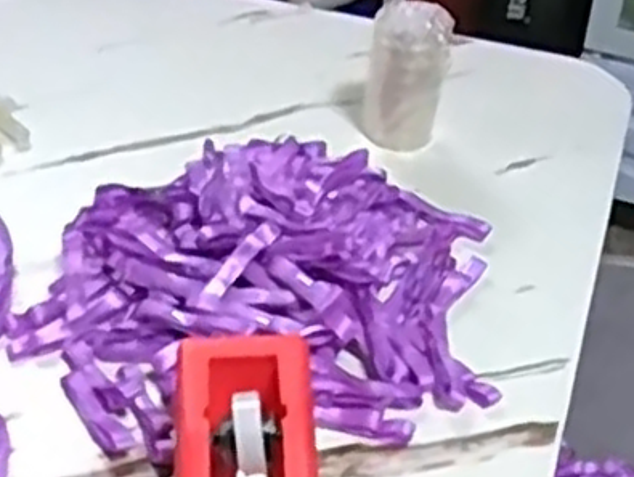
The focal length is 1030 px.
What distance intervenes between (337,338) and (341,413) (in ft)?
0.13

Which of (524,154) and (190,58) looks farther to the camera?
(190,58)

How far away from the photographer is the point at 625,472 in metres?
0.93

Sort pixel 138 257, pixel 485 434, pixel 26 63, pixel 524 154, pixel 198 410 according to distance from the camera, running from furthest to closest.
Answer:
pixel 26 63 > pixel 524 154 > pixel 138 257 > pixel 485 434 > pixel 198 410

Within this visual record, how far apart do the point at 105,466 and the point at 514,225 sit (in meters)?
0.30

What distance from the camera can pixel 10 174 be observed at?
69.3cm

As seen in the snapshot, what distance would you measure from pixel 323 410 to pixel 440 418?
6.1cm

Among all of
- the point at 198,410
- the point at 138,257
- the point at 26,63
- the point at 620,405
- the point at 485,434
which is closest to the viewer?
the point at 198,410

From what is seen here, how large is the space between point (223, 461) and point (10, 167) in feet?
1.17

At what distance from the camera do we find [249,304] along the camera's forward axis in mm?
539

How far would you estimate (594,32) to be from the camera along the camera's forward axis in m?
1.68

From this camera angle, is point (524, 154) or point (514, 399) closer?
point (514, 399)

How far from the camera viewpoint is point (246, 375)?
0.45 m

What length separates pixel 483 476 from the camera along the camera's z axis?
491 millimetres

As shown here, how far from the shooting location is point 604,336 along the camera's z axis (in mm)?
1386

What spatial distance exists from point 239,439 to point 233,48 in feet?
1.56

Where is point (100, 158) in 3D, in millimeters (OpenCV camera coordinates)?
(-145, -54, 700)

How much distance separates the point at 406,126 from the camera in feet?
2.37

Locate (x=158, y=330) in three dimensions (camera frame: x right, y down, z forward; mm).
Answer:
(-83, 48, 541)

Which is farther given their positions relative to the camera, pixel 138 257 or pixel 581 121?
pixel 581 121

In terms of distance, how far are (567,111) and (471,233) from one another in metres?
0.17

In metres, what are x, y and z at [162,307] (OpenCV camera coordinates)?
(-0.082, 0.037, 0.551)

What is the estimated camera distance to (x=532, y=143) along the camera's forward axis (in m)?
0.73
